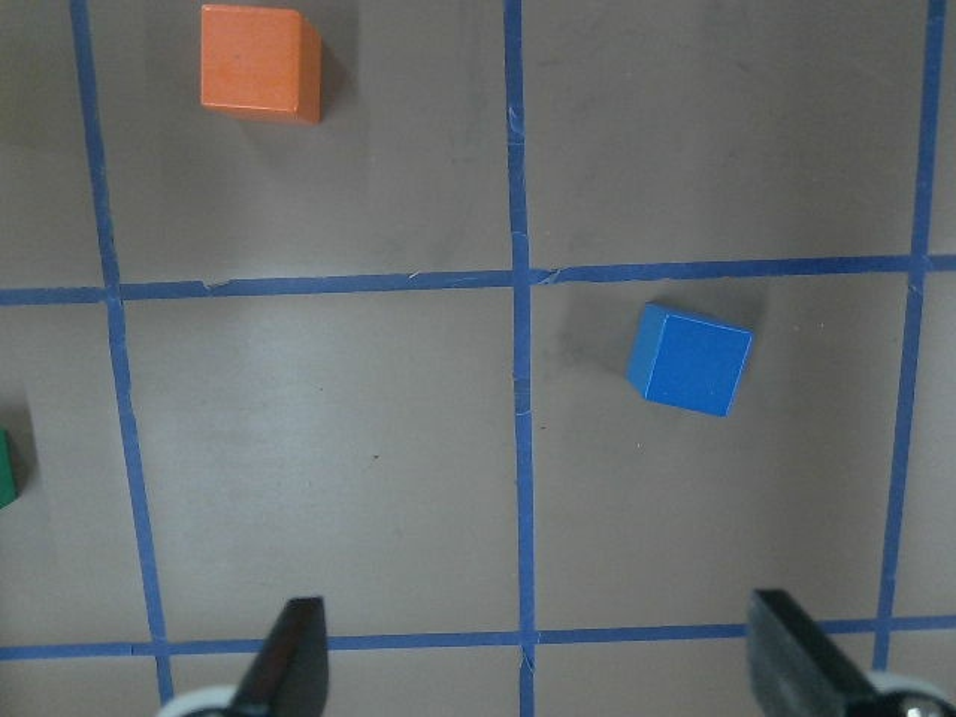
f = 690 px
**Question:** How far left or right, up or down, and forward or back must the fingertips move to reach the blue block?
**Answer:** right 9.9 centimeters; up 3.4 centimeters; forward 21.9 centimeters

